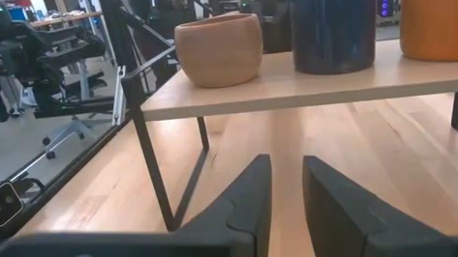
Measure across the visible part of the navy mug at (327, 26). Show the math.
Real size ~ 8.5 cm
Opposite edges: (291, 31), (375, 21)
Size in pixels = sqrt((375 - 291)**2 + (31 - 21)**2) = 85 px
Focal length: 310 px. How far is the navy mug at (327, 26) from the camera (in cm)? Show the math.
Depth = focal length * real size / size in pixels = 310 * 8.5 / 85 = 31.0 cm
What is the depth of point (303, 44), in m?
0.332
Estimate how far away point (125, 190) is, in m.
0.451
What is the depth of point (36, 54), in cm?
78.6
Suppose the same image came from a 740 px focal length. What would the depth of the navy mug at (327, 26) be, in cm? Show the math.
Depth = focal length * real size / size in pixels = 740 * 8.5 / 85 = 74.0 cm
